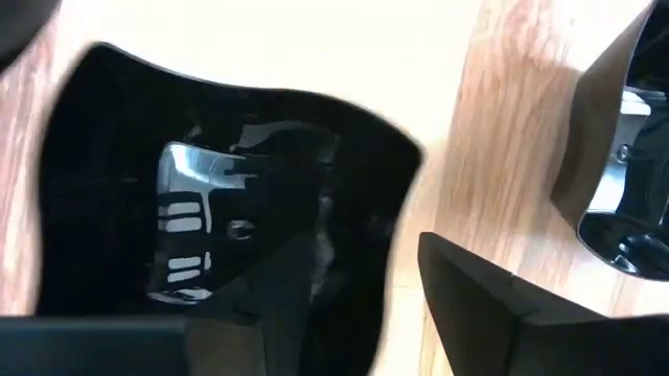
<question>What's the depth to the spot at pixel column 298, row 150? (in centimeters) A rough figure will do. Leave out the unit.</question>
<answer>12</answer>
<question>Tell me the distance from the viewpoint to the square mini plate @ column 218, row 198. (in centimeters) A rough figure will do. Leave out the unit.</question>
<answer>11</answer>
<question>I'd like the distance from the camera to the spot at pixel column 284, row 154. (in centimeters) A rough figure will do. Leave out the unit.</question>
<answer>12</answer>
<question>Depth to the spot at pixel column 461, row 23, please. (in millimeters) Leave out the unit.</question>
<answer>122</answer>
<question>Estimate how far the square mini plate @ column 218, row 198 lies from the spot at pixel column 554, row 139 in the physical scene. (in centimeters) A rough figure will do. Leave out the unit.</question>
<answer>13</answer>
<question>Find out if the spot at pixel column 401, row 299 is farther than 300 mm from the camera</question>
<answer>No</answer>
